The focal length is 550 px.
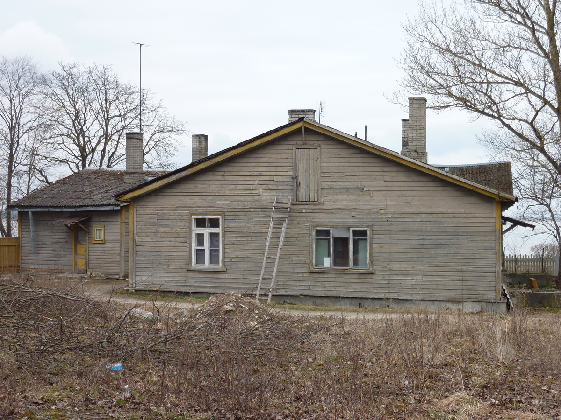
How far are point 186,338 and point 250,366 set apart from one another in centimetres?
124

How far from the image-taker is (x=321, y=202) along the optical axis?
1617cm

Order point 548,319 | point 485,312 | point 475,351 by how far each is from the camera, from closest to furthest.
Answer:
point 475,351, point 548,319, point 485,312

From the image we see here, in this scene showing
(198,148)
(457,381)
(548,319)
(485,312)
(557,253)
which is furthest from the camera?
(557,253)

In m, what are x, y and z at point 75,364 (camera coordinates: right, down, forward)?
(-2.88, 2.17, 7.77)

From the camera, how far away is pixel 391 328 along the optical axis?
9.88 metres

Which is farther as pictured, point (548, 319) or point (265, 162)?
point (265, 162)

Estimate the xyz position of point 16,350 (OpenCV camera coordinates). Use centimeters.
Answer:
(-367, 195, 771)

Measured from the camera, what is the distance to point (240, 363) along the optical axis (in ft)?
24.2

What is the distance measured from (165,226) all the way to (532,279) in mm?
14370

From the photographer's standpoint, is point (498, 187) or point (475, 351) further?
point (498, 187)

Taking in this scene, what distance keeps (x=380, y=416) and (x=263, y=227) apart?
10.6 m

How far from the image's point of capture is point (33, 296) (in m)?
8.87

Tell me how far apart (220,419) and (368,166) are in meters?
10.8

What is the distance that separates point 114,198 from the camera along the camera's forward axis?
17.3 meters

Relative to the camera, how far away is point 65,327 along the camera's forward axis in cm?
855

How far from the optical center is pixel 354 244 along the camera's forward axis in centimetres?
1605

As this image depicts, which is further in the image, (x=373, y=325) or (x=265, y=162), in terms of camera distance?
(x=265, y=162)

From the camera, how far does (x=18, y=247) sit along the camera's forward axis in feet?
79.7

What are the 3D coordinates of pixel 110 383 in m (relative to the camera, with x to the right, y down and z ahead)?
(-2.27, 2.32, 7.38)

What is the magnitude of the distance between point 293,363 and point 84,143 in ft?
115

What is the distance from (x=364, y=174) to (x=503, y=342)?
24.8ft

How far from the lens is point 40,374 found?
7508 millimetres
